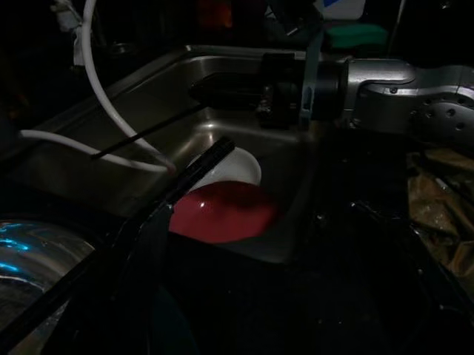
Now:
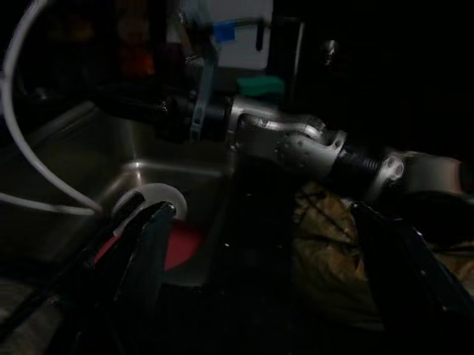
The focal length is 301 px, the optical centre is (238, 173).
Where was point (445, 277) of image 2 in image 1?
on the gripper
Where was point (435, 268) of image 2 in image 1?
on the gripper
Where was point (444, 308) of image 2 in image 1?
on the gripper
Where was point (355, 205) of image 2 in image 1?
on the gripper
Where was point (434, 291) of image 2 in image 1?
on the gripper
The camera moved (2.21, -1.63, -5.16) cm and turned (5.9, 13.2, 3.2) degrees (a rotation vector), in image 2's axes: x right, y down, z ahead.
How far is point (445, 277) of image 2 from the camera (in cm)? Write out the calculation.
Same point in image 1: it moves with the camera, so can't triangulate
Depth by eye ≈ 6.8 cm
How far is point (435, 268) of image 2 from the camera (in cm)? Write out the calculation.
Same point in image 1: it moves with the camera, so can't triangulate
Depth by eye ≈ 7.1 cm
